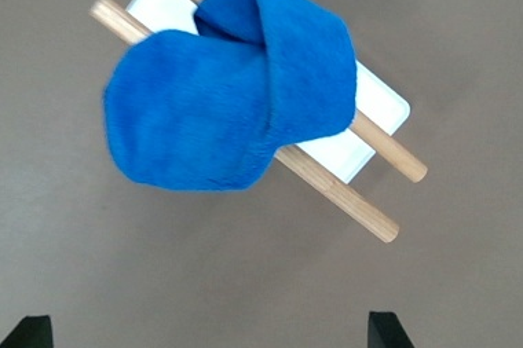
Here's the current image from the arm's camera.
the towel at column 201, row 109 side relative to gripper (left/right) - Left
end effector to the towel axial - 13.4cm
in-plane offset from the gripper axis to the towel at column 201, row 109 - Left by 1.4cm, up by 5.8cm
